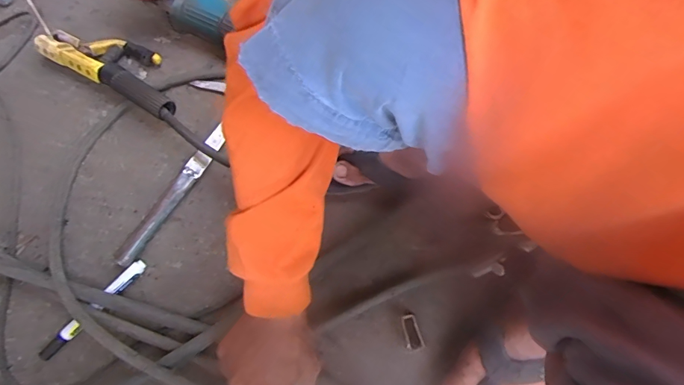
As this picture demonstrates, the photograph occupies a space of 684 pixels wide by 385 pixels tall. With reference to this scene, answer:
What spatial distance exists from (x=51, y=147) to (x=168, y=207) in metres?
0.194

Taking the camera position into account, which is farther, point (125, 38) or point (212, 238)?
point (125, 38)

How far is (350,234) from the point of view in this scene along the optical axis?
53.4 centimetres

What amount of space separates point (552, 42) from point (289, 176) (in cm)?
23.9

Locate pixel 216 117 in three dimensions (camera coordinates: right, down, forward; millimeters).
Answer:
(-173, -103, 595)

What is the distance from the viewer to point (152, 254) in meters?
0.530

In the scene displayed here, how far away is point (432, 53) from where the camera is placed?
173mm

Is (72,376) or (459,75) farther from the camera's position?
(72,376)

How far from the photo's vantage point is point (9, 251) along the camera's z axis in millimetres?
536

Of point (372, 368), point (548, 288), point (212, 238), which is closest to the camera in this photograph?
point (548, 288)

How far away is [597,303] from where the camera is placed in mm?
220

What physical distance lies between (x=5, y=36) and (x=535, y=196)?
2.738 feet

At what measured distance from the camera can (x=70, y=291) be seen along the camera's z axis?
0.470m

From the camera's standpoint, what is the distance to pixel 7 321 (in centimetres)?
50.5

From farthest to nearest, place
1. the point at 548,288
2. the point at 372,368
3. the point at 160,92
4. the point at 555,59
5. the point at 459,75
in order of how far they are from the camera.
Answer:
1. the point at 160,92
2. the point at 372,368
3. the point at 548,288
4. the point at 459,75
5. the point at 555,59

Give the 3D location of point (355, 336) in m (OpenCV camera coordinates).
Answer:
(0.015, 0.166, 0.496)

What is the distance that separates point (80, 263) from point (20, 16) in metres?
0.482

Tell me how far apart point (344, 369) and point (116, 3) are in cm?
64.2

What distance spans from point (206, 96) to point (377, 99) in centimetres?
48.0

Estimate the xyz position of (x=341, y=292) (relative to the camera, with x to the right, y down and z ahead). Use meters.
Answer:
(0.000, 0.118, 0.515)

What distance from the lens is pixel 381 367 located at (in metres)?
0.486

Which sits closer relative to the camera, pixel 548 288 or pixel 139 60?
pixel 548 288

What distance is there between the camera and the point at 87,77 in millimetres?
594
